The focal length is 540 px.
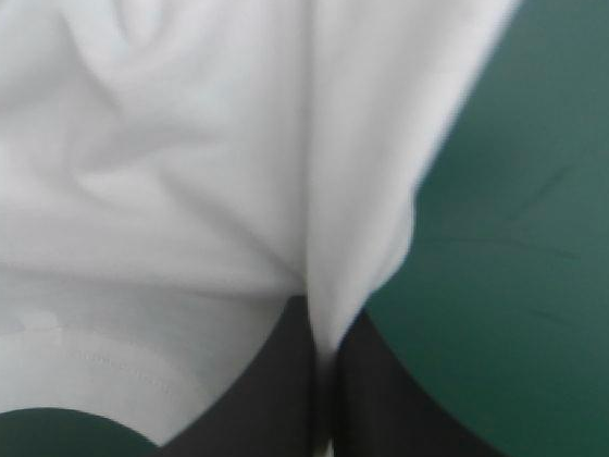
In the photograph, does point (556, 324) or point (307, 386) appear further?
point (556, 324)

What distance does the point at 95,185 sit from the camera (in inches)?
5.94

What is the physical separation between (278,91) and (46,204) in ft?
0.238

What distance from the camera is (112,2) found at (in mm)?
134

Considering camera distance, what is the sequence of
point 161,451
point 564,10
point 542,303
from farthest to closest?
point 542,303 → point 564,10 → point 161,451

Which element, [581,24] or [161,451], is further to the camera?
[581,24]

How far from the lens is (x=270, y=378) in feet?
0.282

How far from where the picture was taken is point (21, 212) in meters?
0.154

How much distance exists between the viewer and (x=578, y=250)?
16.1 cm

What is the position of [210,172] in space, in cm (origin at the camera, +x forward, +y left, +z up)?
(14.7, 2.6, 1.5)

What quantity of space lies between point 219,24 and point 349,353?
0.089 metres

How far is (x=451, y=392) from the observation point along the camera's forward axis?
0.188 meters

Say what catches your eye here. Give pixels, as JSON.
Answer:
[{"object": "stitched hem", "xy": [92, 368]}]

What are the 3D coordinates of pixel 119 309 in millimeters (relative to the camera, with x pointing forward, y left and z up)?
(164, 55, -24)

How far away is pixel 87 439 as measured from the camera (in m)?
0.201

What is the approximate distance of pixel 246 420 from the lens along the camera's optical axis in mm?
74

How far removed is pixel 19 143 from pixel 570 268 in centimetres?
16.3
